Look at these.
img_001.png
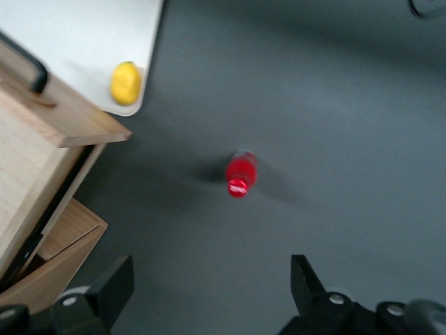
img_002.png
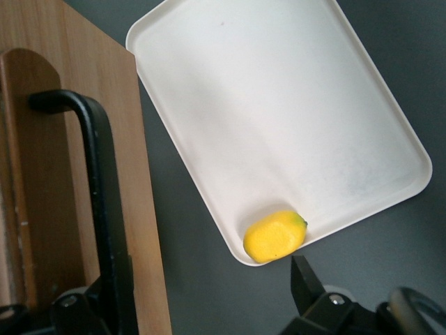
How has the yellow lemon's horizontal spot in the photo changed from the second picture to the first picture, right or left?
left

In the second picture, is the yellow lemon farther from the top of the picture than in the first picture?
yes

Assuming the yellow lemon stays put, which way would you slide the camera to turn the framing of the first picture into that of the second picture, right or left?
left

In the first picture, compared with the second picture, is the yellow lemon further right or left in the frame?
left

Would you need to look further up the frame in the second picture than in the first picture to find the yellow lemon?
no

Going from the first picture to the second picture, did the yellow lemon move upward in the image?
no

